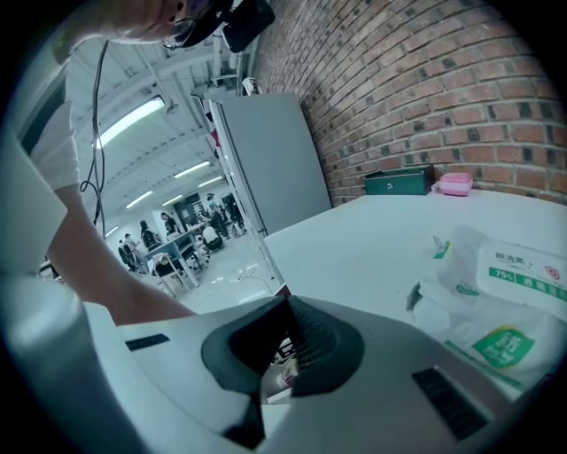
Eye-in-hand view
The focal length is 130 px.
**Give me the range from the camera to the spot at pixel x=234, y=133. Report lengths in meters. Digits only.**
0.643

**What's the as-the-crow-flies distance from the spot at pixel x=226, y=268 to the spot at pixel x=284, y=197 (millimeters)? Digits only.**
1900

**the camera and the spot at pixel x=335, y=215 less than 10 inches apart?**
no

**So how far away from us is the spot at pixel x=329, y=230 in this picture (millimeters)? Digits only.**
338

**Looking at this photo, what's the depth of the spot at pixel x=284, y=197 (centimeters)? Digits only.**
81.1

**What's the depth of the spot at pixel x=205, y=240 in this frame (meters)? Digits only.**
3.153

